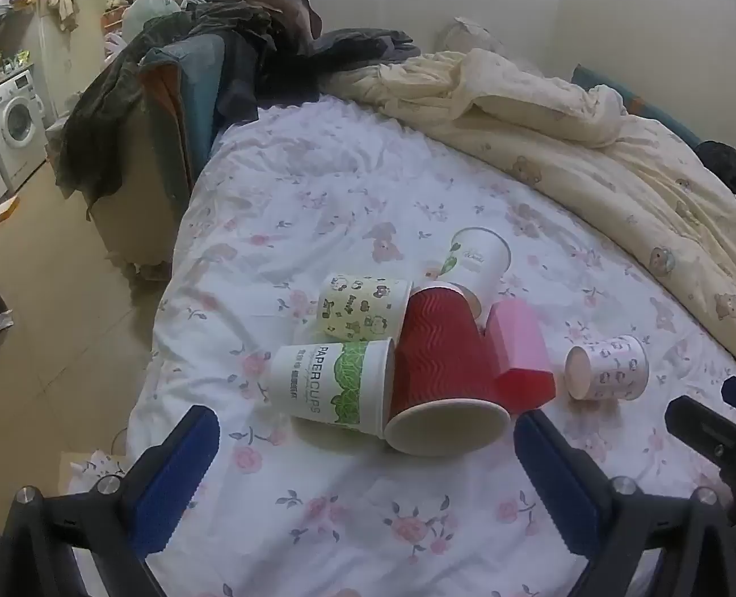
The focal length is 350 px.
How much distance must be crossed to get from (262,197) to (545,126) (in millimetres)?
518

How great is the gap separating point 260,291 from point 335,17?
1444 millimetres

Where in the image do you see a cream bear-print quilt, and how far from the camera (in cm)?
[619, 162], 59.6 cm

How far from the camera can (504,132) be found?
56.1 centimetres

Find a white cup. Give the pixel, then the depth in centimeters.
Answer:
[477, 265], 32.2 centimeters

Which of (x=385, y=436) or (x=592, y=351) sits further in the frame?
(x=592, y=351)

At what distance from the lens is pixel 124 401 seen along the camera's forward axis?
71.4 centimetres

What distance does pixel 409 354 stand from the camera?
24.6 centimetres

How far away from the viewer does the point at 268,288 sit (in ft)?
1.054

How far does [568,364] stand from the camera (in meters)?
0.304

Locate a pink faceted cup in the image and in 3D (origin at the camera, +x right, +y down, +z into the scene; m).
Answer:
[522, 352], at (0.124, 0.043, 0.258)

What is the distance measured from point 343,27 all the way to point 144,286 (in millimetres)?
1305

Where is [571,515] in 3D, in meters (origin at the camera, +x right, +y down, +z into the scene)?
(0.051, 0.053, 0.063)

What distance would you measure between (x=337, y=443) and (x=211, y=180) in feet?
1.352

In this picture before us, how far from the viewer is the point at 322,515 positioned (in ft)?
0.654

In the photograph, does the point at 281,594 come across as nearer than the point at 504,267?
Yes

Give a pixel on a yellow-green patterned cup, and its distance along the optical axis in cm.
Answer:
[361, 310], 27.0 cm

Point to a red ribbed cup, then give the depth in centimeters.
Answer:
[443, 367], 22.3 centimeters

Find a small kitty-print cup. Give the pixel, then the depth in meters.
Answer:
(610,369), 0.258 meters

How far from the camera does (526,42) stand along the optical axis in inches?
51.09

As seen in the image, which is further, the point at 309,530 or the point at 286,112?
the point at 286,112

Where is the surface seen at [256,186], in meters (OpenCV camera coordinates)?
(-0.155, -0.157, 0.455)

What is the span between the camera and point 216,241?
0.348 metres
